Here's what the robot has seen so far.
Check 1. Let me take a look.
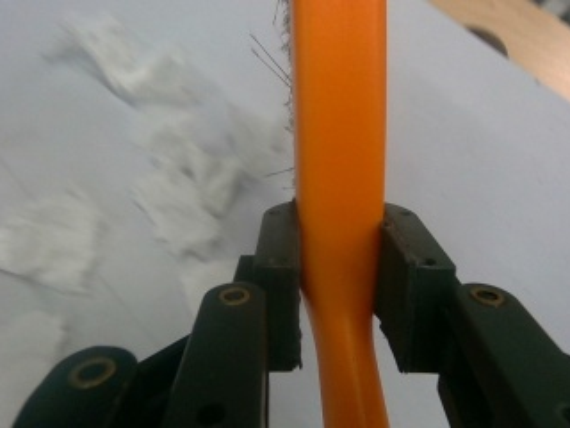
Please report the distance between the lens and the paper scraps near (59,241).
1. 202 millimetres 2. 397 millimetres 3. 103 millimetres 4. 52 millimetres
1
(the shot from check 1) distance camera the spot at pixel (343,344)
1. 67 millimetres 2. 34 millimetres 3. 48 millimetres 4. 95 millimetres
4
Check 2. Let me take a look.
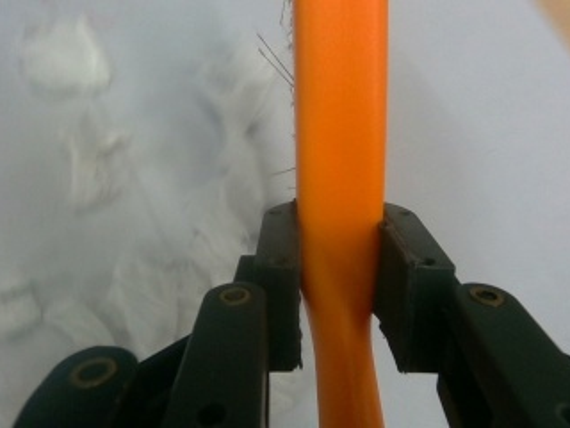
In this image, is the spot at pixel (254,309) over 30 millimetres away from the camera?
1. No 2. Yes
2
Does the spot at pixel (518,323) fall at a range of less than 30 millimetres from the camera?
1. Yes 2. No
2
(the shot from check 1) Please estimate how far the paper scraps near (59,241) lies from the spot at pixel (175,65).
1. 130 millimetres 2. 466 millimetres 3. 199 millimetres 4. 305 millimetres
1
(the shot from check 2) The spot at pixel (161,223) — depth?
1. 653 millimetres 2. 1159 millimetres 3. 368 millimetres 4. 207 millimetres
4
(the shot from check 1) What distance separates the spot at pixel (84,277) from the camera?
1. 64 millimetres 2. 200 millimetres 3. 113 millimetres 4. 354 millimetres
2
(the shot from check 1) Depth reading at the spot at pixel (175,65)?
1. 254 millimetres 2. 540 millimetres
1
